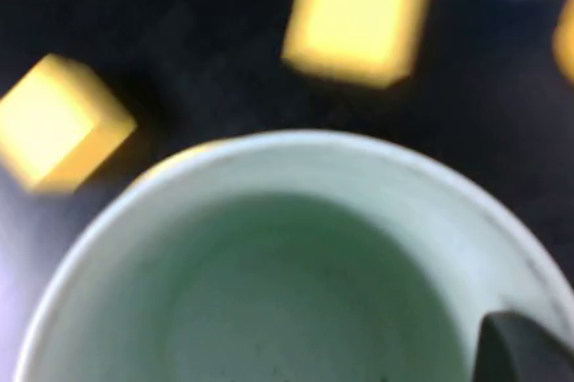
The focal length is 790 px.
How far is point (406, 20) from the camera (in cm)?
28.9
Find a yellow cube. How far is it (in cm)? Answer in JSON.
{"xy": [57, 125], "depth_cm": 31.2}
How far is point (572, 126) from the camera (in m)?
0.306
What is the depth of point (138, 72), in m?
0.345
